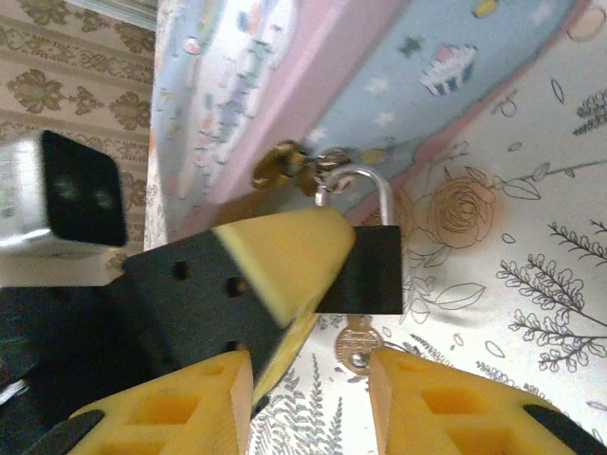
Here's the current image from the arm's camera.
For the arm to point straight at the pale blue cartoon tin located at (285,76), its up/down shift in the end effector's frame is 67mm up.
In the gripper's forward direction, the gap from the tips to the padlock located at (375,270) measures 31mm.
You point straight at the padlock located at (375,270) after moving 21mm right and 9mm up.
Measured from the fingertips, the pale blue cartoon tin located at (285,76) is 76mm away.
